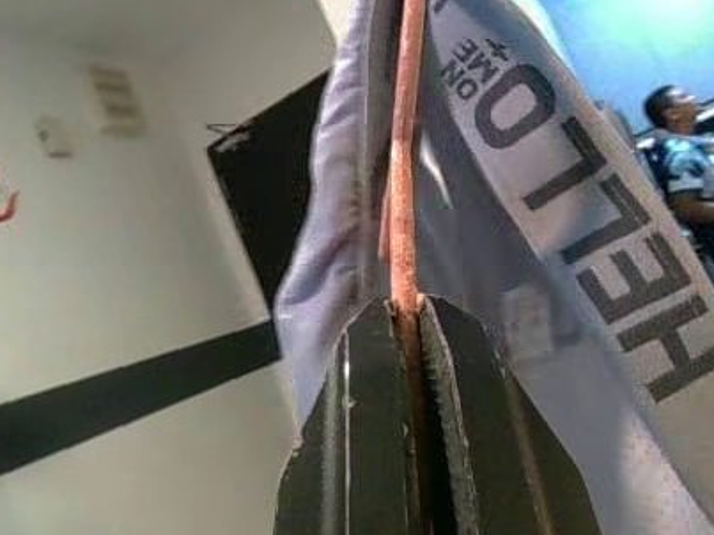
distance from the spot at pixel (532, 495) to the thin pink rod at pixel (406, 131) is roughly 7.4 centimeters
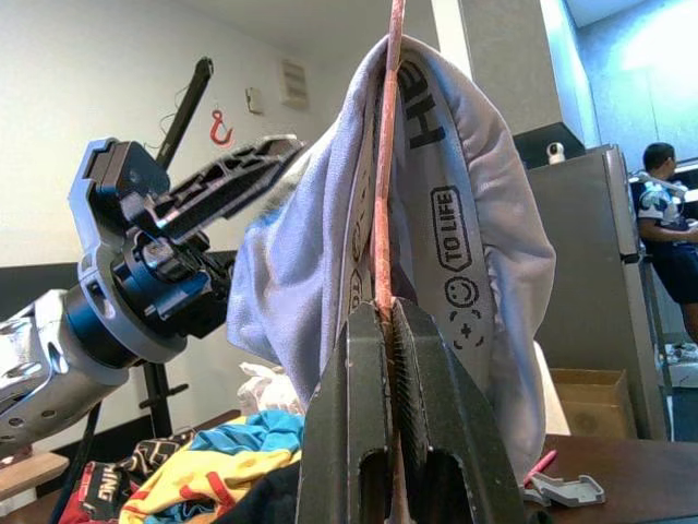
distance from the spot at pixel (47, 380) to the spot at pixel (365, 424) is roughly 20.5 centimeters
